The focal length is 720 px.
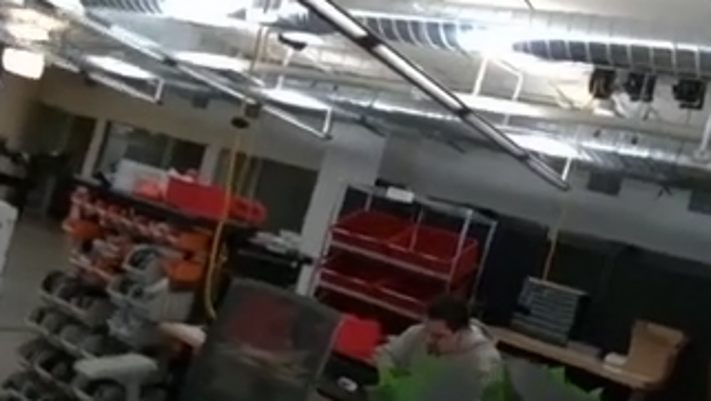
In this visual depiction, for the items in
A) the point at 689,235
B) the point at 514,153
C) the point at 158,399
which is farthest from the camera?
the point at 514,153

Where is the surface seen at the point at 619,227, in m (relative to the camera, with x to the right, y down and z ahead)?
(1.903, 0.190, 5.016)

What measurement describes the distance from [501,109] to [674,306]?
73.65 inches

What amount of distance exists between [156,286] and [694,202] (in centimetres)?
371.7

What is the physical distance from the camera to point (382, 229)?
5.392 metres

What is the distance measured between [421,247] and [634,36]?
2097 millimetres

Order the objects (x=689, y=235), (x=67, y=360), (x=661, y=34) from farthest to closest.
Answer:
1. (x=689, y=235)
2. (x=661, y=34)
3. (x=67, y=360)

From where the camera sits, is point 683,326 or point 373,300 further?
point 373,300

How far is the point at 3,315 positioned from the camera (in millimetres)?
5321

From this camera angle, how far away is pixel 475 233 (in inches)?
205.95

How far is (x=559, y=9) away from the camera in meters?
4.334

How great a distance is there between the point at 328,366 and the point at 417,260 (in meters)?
2.817

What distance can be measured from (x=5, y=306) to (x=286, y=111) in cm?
254.1

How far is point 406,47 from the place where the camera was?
508.7 centimetres

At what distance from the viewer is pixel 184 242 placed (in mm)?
3200

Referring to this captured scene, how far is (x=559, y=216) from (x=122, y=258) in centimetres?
314.9

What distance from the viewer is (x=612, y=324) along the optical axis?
15.854 feet

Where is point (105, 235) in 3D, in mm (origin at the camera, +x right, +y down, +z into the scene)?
(-1171, 177, 3519)

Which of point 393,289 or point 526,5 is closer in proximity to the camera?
point 526,5

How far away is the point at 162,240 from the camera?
126.14 inches

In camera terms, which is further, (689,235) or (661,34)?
(689,235)

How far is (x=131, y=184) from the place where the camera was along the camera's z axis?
3.440 m

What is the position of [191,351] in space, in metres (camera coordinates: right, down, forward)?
(-0.637, 0.597, 2.852)
